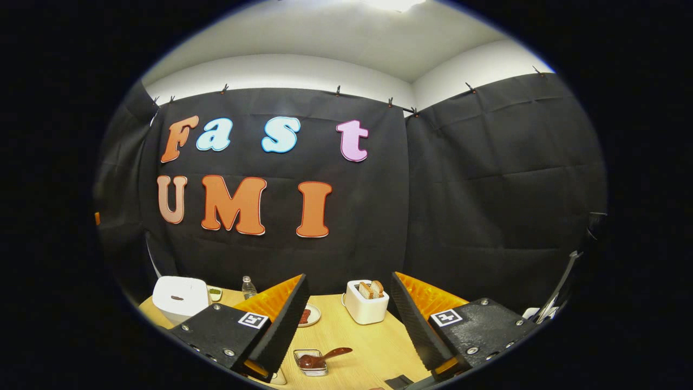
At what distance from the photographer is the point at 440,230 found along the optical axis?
785mm

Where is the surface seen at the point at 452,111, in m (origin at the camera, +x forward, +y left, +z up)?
(0.805, -0.656, 0.620)

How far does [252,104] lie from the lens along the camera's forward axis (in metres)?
0.76

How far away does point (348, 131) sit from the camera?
940mm

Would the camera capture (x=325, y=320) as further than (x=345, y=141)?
No

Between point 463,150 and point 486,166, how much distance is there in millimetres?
178

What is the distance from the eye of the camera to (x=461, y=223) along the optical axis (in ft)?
2.27

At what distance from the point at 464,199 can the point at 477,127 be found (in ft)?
1.49

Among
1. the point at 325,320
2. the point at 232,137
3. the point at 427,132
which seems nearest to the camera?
the point at 325,320

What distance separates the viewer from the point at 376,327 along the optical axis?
0.50 m

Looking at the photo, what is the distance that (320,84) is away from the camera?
4.322 feet

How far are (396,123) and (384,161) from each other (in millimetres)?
378

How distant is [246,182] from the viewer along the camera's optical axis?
75.1cm

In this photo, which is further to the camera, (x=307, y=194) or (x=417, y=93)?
(x=417, y=93)

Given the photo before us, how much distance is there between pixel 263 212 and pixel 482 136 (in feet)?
3.89

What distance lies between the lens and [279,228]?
78.6cm

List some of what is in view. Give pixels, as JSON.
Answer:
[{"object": "tabletop", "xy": [368, 346]}, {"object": "wooden spoon", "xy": [325, 357]}]

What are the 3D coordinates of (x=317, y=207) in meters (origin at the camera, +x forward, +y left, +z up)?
(0.841, 0.147, -0.045)
